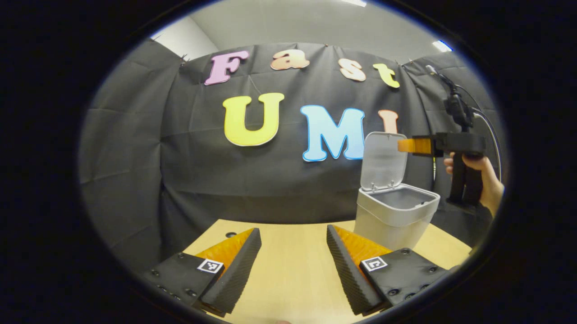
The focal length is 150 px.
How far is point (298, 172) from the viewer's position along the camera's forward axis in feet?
2.41

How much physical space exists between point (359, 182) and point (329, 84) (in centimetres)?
66.7

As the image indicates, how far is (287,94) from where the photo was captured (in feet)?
2.31

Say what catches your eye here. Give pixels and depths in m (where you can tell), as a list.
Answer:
- cable (492, 132)
- grey garbage bin (397, 211): 0.240 m
- wooden table (289, 278)

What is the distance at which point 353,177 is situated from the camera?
2.413 feet

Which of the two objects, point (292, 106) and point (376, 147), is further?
point (292, 106)

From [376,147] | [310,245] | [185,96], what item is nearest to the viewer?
[376,147]

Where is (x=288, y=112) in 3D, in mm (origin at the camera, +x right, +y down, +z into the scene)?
(1, -316, 713)

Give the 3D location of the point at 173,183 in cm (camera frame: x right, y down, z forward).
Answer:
(-76.0, 13.8, 73.0)

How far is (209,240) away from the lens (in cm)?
52.5

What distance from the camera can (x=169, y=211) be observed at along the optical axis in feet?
2.44

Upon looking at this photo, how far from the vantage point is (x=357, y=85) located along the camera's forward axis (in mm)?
702

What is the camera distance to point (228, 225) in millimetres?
699

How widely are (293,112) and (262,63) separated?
0.46m

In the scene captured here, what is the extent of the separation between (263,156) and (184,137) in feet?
1.75

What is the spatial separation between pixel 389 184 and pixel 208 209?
3.128ft

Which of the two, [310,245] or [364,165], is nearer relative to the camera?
[364,165]

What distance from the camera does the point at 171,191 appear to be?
73.4 cm
